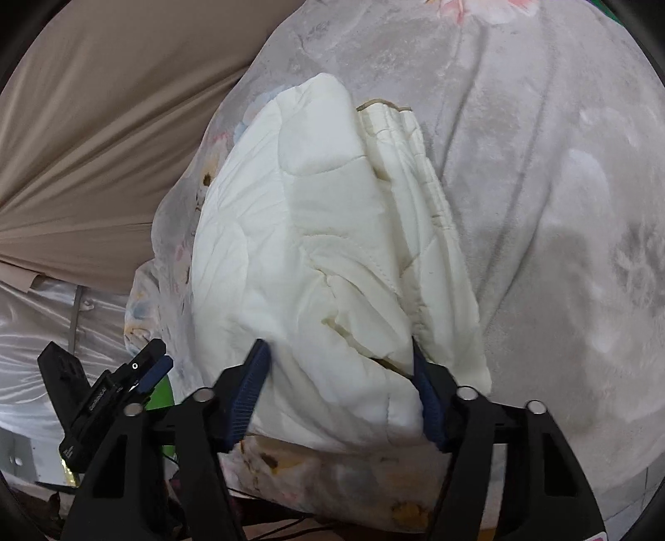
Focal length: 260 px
1. Length of the straight line joining the blanket near x=540, y=207 and the surface at x=384, y=244?
[A] 10 in [B] 5 in
B
2. how far away is the blanket near x=540, y=207 from the camera in this shot
[A] 5 in [B] 3 in
A
3. Range to the surface at x=157, y=323?
[A] 20 in [B] 53 in [C] 33 in [D] 87 in
C
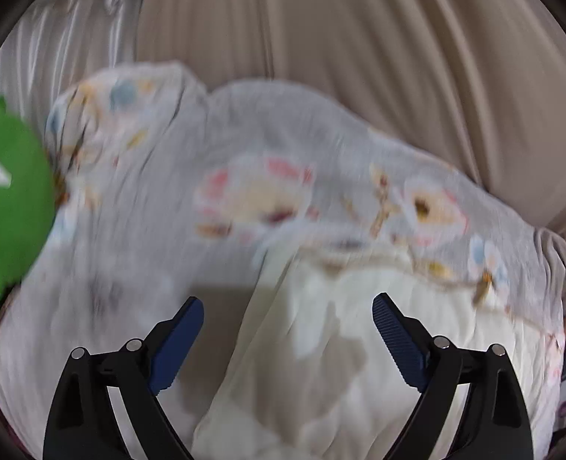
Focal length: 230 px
4. Length of the straight line joining the floral blanket near x=249, y=191 and the surface at x=210, y=375?
[A] 7 in [B] 10 in
B
5. how far away is the floral blanket near x=249, y=191 from the camera in this shot
[A] 29 in [B] 14 in
B
6. Range to the surface at x=199, y=176?
[A] 8 in [B] 14 in
B
